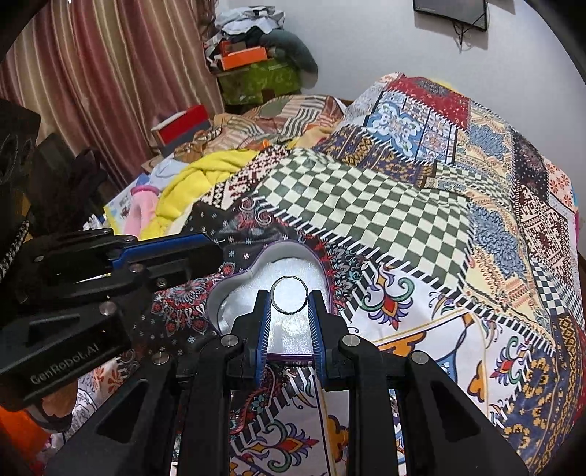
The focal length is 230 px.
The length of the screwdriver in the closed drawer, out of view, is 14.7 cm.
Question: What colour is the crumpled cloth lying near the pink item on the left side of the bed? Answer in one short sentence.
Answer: The crumpled cloth is yellow.

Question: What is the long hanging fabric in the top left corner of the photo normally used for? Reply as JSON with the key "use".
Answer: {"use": "covering a window or doorway to block light and give privacy"}

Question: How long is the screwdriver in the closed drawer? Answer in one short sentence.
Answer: The screwdriver is 14.7 cm long.

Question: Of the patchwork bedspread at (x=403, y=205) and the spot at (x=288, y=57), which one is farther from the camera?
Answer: the spot at (x=288, y=57)

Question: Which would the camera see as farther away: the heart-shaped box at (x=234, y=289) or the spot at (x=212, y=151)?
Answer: the spot at (x=212, y=151)

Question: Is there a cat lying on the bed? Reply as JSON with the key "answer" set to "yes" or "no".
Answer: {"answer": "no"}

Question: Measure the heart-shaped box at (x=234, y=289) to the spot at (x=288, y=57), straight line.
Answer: 62.8 in

